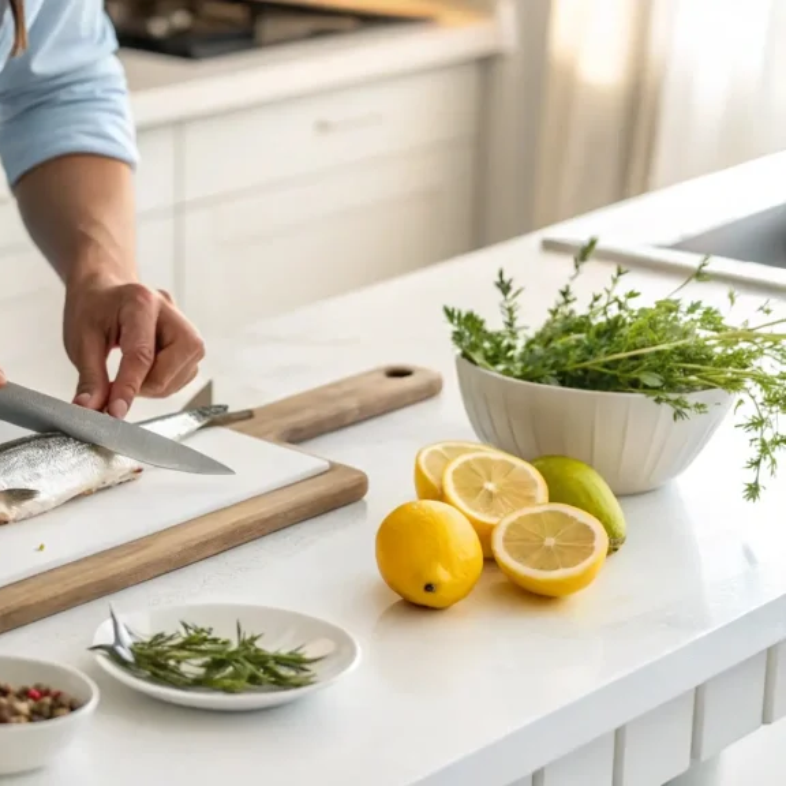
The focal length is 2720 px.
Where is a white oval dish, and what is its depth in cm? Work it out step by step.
Location: (224, 625)
Edges: (93, 644), (359, 651)
Size in pixels = √((359 - 93)² + (651 - 644)²) = 266 px
True size ≈ 15.6 cm
Depth = focal length · true size / size in pixels = 2720 · 15.6 / 266 = 159.5 cm
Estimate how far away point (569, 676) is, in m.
1.588
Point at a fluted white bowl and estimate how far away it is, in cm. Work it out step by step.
Location: (591, 426)
Edges: (461, 400), (703, 448)
Size in pixels = √((703 - 461)² + (448 - 400)²) = 247 px
True size ≈ 16.5 cm
Depth = focal length · true size / size in pixels = 2720 · 16.5 / 247 = 181.7 cm
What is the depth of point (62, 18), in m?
2.189
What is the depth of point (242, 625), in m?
1.610
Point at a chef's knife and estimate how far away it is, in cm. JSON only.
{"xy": [67, 422], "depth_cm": 182.2}
